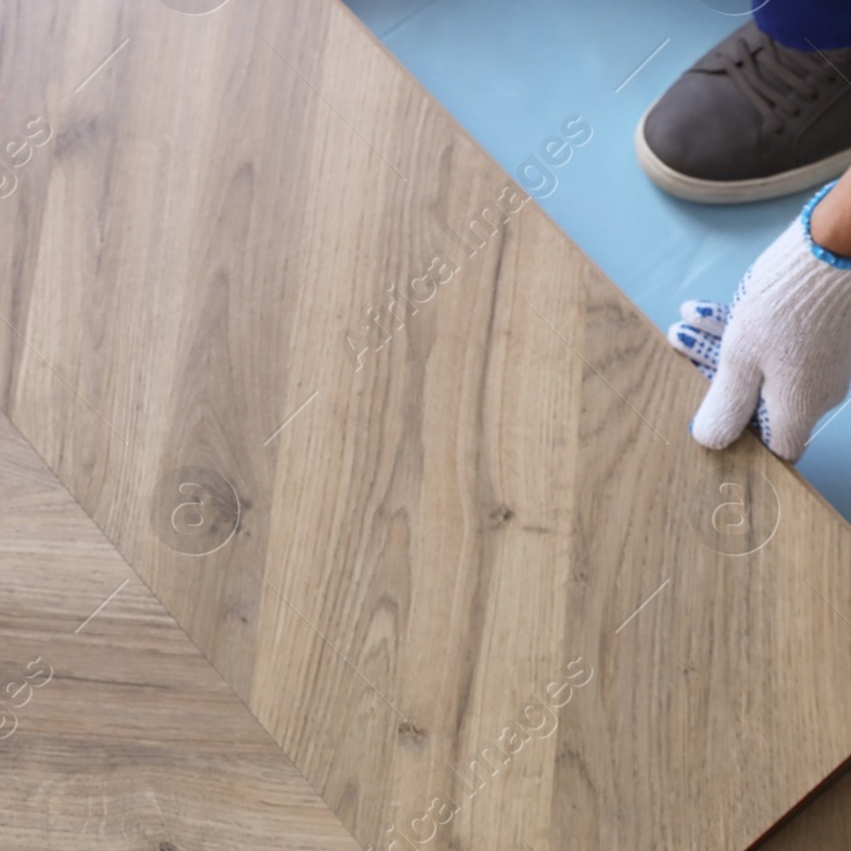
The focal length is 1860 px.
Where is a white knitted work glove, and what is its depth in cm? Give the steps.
Location: (778, 342)
Edge pixels: (720, 446), (831, 187)
Apparent span = √((831 − 720)² + (446 − 187)²) = 282 px
True span ≈ 18.4 cm
Distance from the camera = focal length × true span / apparent span = 1860 × 18.4 / 282 = 121.4 cm
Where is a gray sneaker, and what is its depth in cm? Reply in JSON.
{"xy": [781, 114], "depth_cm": 144.9}
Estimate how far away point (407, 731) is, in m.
1.11
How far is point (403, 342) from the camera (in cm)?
120.6
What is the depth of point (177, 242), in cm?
123.0
